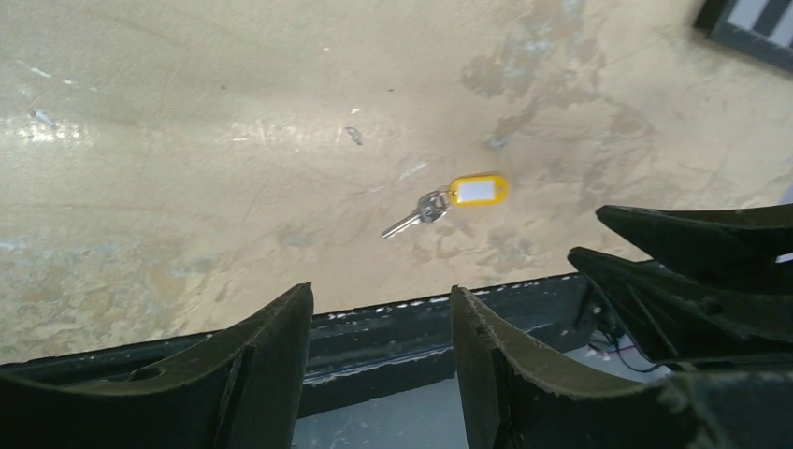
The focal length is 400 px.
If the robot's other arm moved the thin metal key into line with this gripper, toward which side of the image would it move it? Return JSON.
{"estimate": "left"}
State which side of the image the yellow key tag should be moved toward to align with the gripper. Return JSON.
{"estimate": "left"}
